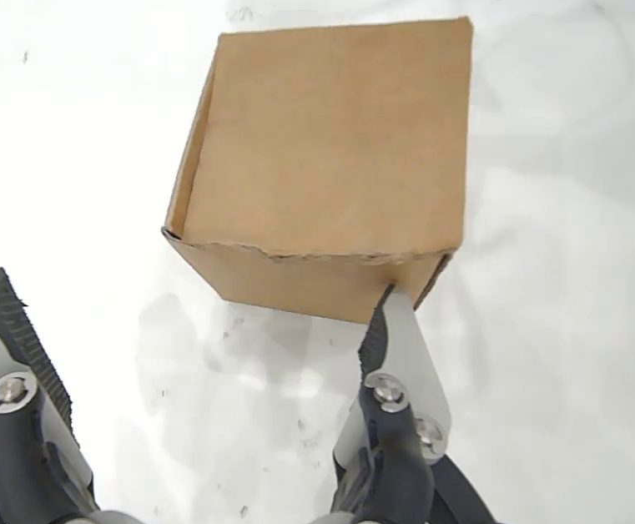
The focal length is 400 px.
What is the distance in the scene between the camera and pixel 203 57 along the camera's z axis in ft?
0.796

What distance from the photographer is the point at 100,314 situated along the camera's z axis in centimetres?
19.3

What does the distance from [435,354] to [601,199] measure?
99 mm

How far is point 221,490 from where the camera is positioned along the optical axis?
0.164 metres

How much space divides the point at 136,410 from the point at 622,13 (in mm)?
314

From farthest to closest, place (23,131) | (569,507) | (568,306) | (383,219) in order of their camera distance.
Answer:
(23,131) → (568,306) → (569,507) → (383,219)

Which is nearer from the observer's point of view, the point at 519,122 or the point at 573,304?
the point at 573,304

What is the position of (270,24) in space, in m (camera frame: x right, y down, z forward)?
(-0.028, -0.143, 0.246)

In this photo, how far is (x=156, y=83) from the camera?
24.0 centimetres

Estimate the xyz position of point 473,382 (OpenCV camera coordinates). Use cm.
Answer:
(6.3, 4.9, 17.6)

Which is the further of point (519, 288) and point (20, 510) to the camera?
point (519, 288)

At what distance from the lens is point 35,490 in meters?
0.054

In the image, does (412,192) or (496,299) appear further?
(496,299)

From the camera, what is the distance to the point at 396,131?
0.120 metres

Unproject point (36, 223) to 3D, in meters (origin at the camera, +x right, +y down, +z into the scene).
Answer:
(-0.169, -0.025, 0.214)

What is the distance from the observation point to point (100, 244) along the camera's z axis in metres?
0.206

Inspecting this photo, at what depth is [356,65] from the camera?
4.90 inches

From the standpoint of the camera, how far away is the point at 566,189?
0.658 feet

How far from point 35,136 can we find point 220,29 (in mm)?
140

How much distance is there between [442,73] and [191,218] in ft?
0.279

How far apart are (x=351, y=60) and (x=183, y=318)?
0.132 metres

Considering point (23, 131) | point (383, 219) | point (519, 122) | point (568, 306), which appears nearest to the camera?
point (383, 219)

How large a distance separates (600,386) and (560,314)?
0.031 m
